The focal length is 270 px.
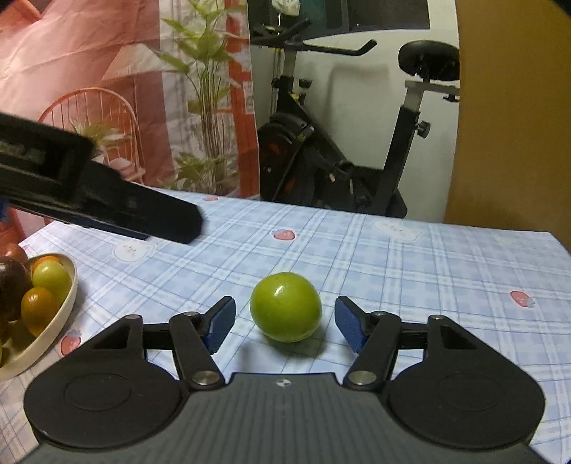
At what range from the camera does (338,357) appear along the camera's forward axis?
158 mm

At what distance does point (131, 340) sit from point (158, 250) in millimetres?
239

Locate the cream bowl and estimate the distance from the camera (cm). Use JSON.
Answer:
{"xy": [61, 318], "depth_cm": 15.6}

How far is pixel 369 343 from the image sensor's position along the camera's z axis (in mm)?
73

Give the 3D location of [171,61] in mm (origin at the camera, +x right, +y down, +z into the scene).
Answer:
(-404, -635, 755)

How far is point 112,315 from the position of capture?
193 millimetres

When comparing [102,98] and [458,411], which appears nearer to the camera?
[458,411]

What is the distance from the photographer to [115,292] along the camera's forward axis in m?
0.22

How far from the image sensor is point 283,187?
4.087 feet

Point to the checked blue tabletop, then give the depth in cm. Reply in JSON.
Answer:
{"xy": [428, 268], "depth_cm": 23.1}

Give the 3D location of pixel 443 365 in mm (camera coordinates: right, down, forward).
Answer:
(42, 34, 54)

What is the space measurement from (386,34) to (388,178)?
2.177 feet

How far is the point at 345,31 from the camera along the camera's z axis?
1.05 m

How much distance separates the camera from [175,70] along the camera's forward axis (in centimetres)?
77.9

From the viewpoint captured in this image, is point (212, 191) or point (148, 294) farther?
point (212, 191)

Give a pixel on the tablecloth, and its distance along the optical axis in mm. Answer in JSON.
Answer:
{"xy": [410, 271], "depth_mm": 230}

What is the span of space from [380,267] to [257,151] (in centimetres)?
100.2

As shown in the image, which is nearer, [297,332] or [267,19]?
[297,332]

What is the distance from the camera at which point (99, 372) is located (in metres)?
0.05

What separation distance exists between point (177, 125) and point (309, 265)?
87.4 cm
